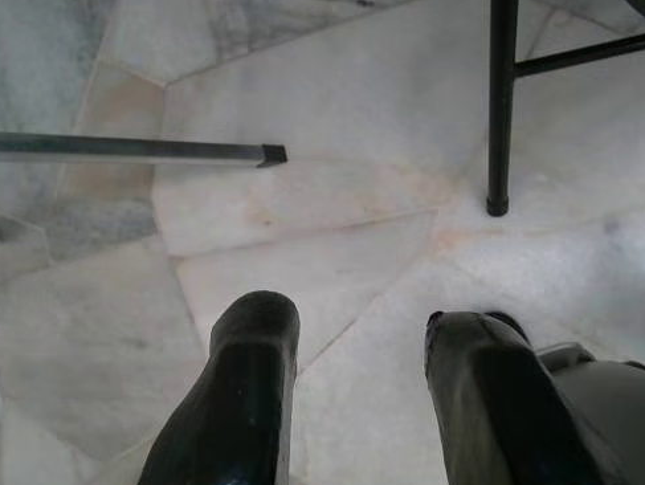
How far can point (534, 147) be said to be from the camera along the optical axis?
0.617m

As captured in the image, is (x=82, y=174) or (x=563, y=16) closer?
(x=563, y=16)

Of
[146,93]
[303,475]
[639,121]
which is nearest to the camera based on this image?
[639,121]

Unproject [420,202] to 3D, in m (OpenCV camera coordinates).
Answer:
(0.117, -0.048, 0.644)

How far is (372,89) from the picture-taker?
0.662 m

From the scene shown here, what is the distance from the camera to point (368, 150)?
2.167 ft

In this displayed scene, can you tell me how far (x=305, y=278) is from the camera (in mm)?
678

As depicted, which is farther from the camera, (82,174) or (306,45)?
(82,174)

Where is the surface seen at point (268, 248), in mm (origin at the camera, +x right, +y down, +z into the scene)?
(-70, 8, 692)

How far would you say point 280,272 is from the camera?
2.254 feet

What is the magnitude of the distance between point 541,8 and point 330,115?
0.268 meters

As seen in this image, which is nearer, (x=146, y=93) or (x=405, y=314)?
(x=405, y=314)

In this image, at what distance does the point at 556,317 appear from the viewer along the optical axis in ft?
1.989

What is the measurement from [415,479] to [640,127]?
0.477 meters

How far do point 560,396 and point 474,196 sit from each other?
58.4 cm

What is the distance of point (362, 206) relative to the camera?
661 millimetres

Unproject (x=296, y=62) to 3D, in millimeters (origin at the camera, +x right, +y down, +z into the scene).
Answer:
(-33, -226, 689)

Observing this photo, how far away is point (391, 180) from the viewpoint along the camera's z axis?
65.3cm

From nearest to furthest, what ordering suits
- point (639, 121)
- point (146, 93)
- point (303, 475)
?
point (639, 121)
point (303, 475)
point (146, 93)

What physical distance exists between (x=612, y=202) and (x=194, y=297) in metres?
0.522

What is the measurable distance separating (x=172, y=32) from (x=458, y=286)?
1.653 feet

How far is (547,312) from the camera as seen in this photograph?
608mm

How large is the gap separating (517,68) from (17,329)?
761 millimetres
